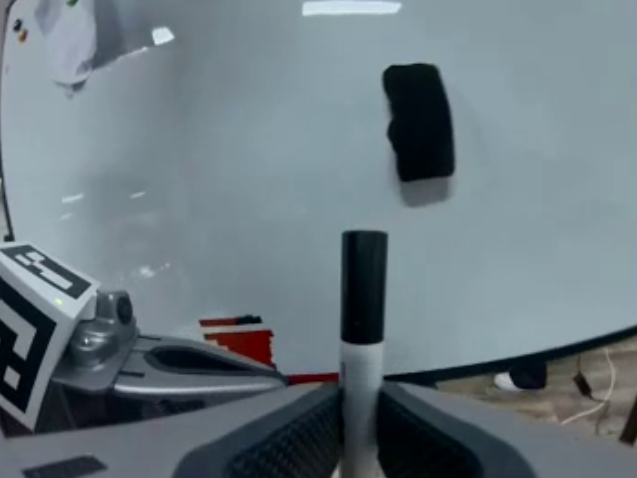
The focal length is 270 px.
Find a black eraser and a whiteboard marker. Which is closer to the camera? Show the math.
Black eraser: pixel (415, 122), depth: about 24.3 cm
Whiteboard marker: pixel (363, 411), depth: about 10.1 cm
Depths: 10.1 < 24.3
Closer: whiteboard marker
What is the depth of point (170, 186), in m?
0.307
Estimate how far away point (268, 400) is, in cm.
8.5
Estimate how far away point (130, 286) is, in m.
0.347
